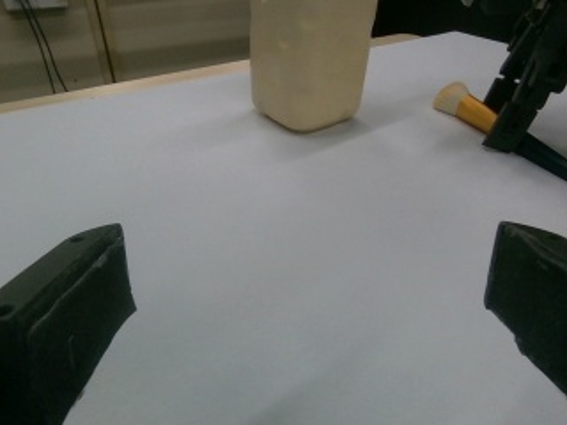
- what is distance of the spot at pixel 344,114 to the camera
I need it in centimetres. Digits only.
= 34.5
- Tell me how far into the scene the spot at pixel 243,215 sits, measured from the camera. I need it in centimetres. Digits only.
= 24.4
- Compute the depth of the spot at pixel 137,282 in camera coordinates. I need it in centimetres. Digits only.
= 19.6
